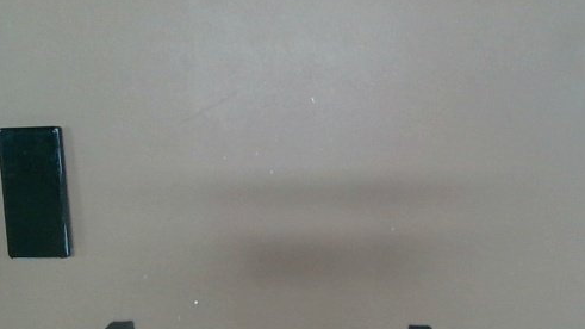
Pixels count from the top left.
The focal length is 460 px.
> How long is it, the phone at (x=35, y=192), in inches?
My estimate is 6 in.
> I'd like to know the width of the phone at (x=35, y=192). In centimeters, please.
Something like 8 cm.
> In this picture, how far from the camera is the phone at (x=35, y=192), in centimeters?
It's about 54 cm away.
